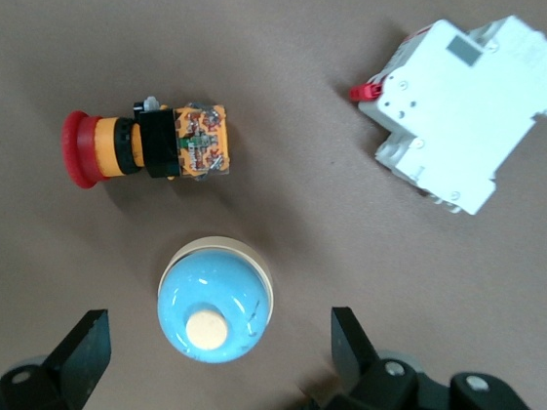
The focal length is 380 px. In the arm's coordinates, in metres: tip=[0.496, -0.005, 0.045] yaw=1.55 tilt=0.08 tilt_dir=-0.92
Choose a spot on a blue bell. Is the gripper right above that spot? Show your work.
Blue bell: pixel (214, 300)
Spot straight below the gripper: (224, 296)
Offset right in the picture ≈ -0.005 m
Offset up in the picture ≈ -0.002 m
Picture right, in the arm's axes = (cos(yaw), sin(yaw)) = (cos(1.55), sin(1.55)) = (0.021, 1.000)
Picture up, in the arm's axes = (-sin(yaw), cos(yaw)) = (-1.000, 0.021)
Move = offset right × picture right + offset up × picture up = -0.005 × (0.021, 1.000) + (-0.002) × (-1.000, 0.021) = (0.002, -0.005) m
Target = tip + move = (0.496, -0.005) + (0.002, -0.005) = (0.498, -0.010) m
Distance to move = √(0.002² + (-0.005)²) = 0.005 m
Lined up (within 0.02 m)? 0.005 < 0.02, so yes
